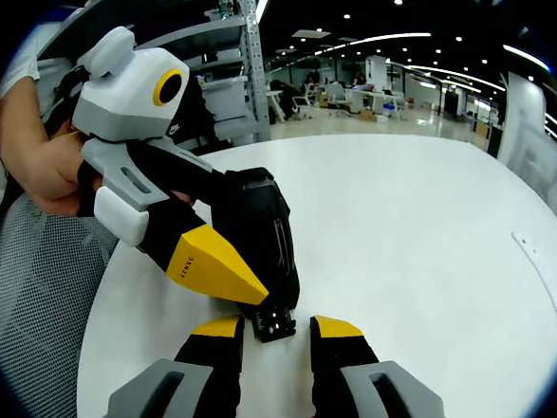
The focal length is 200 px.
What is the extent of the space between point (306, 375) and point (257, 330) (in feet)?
0.151

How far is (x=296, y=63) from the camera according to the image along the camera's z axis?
4.836 m

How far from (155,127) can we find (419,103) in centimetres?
631.9

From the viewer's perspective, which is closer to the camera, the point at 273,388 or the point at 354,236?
the point at 273,388

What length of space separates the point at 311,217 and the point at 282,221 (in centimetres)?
12.4

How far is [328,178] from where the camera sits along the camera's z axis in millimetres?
314

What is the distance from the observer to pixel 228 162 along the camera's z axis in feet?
1.414

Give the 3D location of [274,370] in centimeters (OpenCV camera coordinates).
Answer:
(-0.2, 10.5, 10.0)

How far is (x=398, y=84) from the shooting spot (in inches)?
165.85

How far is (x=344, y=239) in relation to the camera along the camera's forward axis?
0.202 metres

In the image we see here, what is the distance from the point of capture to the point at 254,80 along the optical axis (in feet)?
2.683

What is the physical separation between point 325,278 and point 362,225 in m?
0.083

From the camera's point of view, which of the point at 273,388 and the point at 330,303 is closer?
the point at 273,388

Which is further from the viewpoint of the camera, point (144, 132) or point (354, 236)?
point (354, 236)

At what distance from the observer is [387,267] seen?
6.36 inches

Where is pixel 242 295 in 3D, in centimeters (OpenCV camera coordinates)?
(-1.8, 4.2, 9.1)

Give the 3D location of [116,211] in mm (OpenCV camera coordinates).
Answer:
(-67, 0, 64)

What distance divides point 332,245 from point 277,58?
6.354 metres

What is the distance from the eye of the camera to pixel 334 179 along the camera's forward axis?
0.310m

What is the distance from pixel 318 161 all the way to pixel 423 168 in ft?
0.734

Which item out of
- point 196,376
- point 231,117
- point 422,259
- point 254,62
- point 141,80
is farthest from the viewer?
point 231,117

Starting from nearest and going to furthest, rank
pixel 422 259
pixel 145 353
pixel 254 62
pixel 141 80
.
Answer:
1. pixel 141 80
2. pixel 145 353
3. pixel 422 259
4. pixel 254 62

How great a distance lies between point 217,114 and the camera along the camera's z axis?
113.0cm
